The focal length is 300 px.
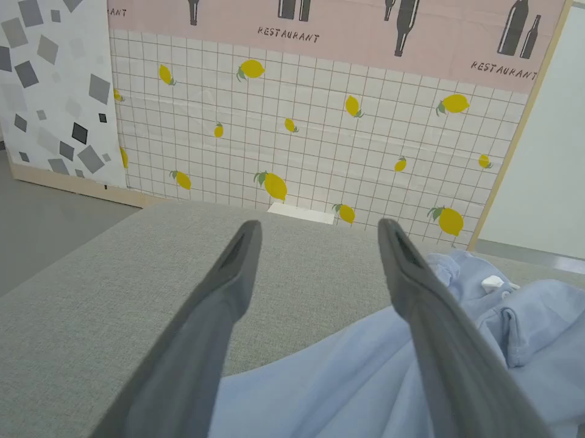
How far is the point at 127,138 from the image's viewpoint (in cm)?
108.1

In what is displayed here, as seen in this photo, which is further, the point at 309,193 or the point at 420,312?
the point at 309,193

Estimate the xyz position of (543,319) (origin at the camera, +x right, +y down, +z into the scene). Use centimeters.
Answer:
(22.5, 9.1, 25.4)

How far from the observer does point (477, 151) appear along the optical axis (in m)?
0.845

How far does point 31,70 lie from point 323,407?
1408 mm

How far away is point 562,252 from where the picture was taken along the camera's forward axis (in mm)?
1093

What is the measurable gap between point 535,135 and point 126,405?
126.8 centimetres

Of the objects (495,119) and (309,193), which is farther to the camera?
(309,193)

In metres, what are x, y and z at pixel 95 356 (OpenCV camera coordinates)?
(-0.162, 0.114, 0.252)

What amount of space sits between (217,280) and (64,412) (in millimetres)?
228

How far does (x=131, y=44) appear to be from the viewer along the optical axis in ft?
3.022

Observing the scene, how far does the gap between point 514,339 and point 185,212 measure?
0.460m

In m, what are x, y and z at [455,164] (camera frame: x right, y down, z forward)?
(0.495, -0.167, 0.875)

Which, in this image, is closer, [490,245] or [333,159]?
[333,159]

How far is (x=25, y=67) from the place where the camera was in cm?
103.3

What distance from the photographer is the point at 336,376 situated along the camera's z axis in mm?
237

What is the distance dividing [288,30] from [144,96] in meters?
0.527

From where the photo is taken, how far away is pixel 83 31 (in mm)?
931

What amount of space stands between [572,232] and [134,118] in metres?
1.656

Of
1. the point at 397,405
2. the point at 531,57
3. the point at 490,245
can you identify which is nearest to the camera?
the point at 397,405

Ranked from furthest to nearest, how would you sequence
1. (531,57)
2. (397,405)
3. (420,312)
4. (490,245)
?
(490,245)
(531,57)
(397,405)
(420,312)

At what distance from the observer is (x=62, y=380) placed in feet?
0.767

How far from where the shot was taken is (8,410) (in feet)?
0.695
